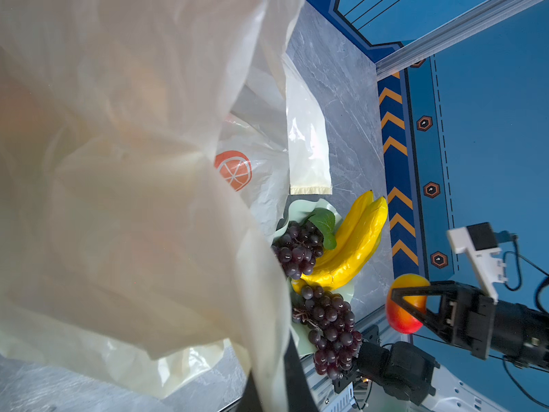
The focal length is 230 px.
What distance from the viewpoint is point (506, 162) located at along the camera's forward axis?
57.8 cm

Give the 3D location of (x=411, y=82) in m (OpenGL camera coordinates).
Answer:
(0.447, 0.374, -0.741)

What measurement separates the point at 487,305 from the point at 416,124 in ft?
2.040

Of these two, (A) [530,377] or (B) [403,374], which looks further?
(A) [530,377]

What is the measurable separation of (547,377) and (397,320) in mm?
524

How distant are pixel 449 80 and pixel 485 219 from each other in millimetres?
382

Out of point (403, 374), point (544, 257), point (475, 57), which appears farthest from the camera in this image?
point (475, 57)

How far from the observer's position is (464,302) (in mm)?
276

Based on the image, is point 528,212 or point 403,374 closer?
point 403,374

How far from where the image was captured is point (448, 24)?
637 millimetres

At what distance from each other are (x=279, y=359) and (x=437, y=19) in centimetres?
88.8

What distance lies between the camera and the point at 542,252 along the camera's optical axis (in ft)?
1.755

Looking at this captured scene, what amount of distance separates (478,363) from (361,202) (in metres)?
0.597

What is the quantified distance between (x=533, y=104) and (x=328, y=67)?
49.8cm

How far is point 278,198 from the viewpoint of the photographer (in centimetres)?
27.1

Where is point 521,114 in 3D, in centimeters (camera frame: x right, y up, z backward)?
(60.7, 21.0, -55.8)

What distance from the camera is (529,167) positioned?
549 millimetres

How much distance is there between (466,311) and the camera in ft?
0.903

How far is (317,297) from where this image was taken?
0.382 m

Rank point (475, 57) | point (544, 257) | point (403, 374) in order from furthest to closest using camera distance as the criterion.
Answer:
point (475, 57) > point (544, 257) > point (403, 374)

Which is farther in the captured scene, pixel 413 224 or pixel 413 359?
pixel 413 224

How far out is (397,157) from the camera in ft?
2.542

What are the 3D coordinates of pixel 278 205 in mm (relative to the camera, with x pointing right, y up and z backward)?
(5, 1, -271)
